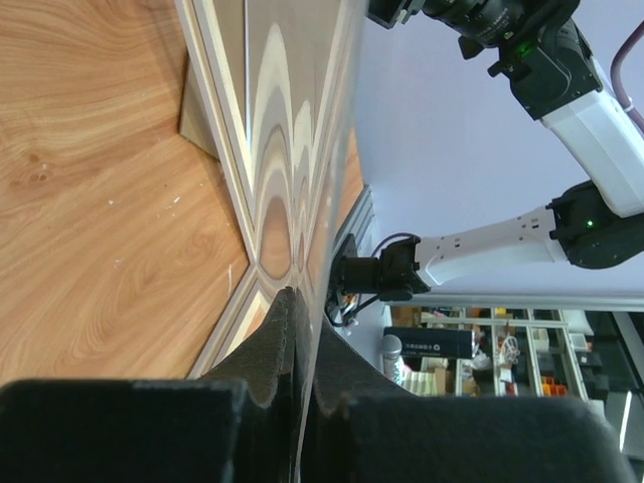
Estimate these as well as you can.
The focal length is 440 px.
**Seen from the camera, which is farther off, the spot at x=107, y=24 or the spot at x=203, y=120?**
The spot at x=203, y=120 is more distant.

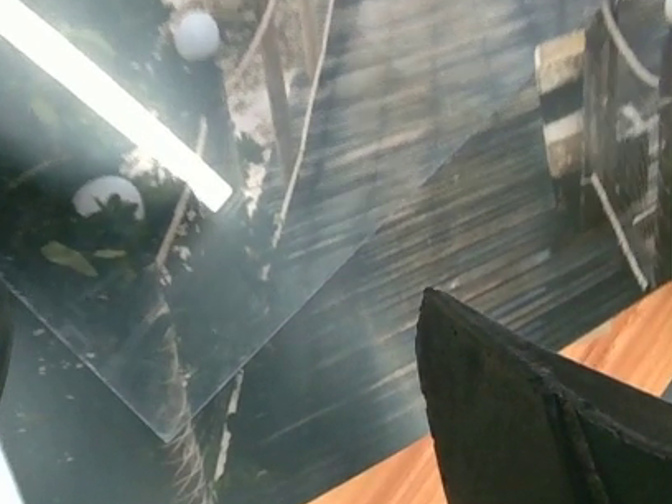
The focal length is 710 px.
**Seen from the camera, which is farther off, the spot at x=498, y=186 or the spot at x=104, y=373?**
The spot at x=498, y=186 is more distant.

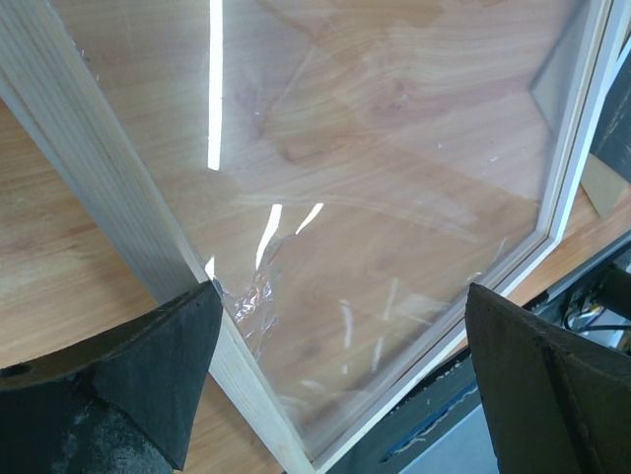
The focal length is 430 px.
**Seen from the camera, which is farther off, the spot at x=94, y=422 or the spot at x=518, y=165?**
The spot at x=518, y=165 is more distant.

